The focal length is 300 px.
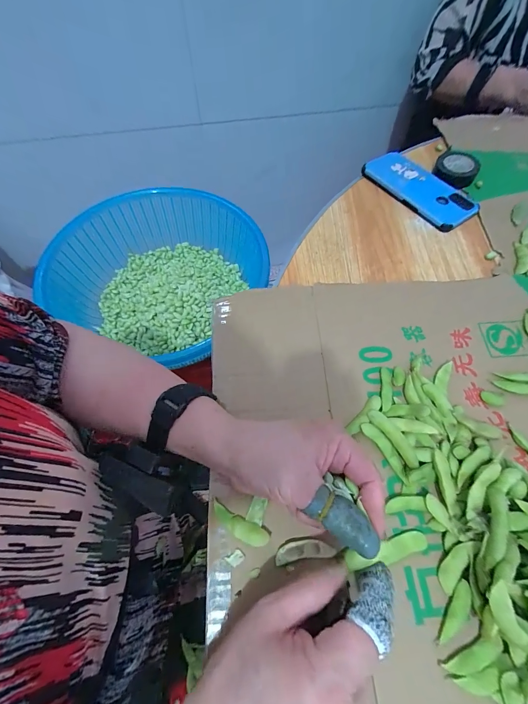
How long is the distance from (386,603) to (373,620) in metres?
0.01

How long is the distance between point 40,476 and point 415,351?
0.34 metres

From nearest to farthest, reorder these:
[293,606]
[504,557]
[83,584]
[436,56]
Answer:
[293,606], [504,557], [83,584], [436,56]

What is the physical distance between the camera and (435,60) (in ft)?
2.10

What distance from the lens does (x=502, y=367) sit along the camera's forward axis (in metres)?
0.32

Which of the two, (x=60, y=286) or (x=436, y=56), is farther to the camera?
(x=436, y=56)

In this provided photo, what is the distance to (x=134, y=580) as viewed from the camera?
313mm

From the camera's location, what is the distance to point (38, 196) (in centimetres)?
99.3

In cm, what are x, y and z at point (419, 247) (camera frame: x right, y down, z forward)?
(20.4, -13.7, 40.1)

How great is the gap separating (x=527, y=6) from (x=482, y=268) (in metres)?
0.61

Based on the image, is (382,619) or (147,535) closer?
(382,619)

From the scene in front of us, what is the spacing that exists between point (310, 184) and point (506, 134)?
0.65 meters

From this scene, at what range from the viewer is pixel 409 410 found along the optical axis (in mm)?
283

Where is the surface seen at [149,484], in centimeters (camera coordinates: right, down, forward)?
(-14.1, 16.3, 37.6)

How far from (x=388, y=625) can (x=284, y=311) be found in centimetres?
26.1

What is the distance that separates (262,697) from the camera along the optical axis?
152 millimetres

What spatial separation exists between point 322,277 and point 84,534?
34.6 cm

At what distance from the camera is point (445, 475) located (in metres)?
0.26

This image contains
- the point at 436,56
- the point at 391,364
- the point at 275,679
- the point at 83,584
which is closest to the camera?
the point at 275,679

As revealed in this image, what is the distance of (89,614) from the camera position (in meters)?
0.24

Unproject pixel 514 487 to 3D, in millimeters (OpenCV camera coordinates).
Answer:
(197, 107, 240)

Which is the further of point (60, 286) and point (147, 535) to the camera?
point (60, 286)

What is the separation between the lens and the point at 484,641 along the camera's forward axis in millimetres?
217
